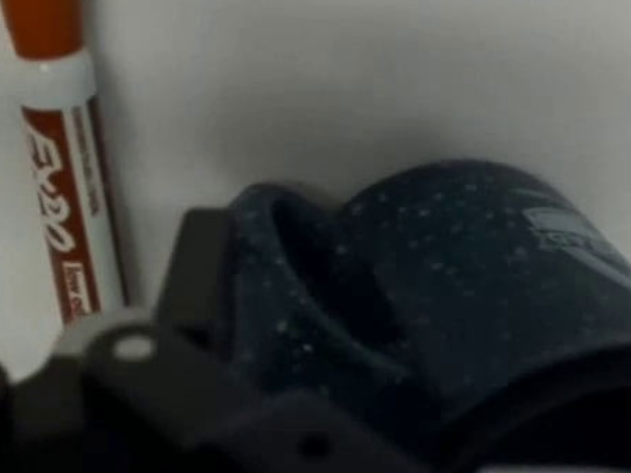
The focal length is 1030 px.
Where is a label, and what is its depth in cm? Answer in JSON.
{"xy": [60, 130], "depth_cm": 20.8}
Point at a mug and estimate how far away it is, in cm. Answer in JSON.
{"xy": [447, 305], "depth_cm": 19.6}
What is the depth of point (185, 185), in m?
0.249
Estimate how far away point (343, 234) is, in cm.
24.1
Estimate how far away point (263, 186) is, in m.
0.248
